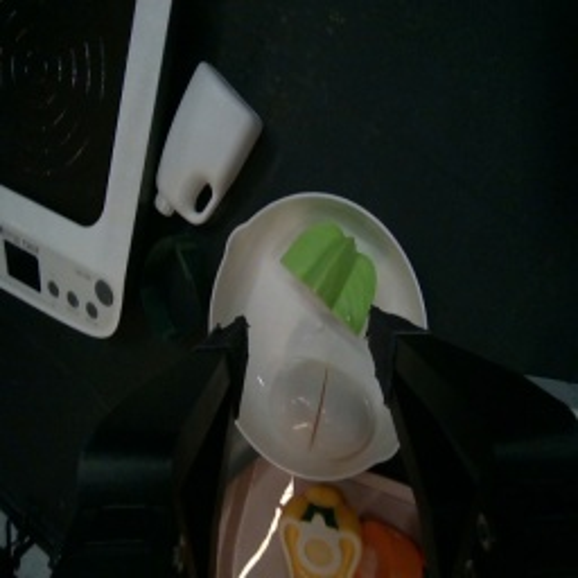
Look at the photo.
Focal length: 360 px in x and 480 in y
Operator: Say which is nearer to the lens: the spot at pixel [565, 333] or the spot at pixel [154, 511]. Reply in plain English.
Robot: The spot at pixel [154, 511] is nearer the lens.
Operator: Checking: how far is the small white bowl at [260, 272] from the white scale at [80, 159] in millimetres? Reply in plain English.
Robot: That's roughly 118 millimeters.
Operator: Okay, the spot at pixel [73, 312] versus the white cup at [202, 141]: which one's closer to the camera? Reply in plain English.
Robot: The closer one is the white cup at [202, 141].
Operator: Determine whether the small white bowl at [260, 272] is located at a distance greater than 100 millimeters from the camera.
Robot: Yes
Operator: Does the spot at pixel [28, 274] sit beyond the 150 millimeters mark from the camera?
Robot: Yes
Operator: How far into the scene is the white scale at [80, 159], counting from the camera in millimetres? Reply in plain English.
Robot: About 208 millimeters.
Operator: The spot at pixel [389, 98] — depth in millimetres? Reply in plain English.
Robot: Estimated at 195 millimeters.
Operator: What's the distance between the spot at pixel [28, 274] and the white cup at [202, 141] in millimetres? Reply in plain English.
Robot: It's about 137 millimeters.
